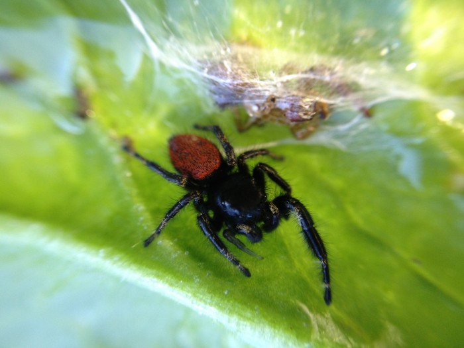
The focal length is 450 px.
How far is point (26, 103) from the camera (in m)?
0.03
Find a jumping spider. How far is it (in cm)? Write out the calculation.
Position in the image: (232, 195)
Edges: (126, 139), (327, 260)
Size in pixels = sqrt((327 - 126)^2 + (260 - 139)^2) = 235 px
Real size ≈ 1.6 cm
Depth = focal length * real size / size in pixels = 450 * 1.6 / 235 = 3.1 cm
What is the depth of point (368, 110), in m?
0.03
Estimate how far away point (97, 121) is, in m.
0.03
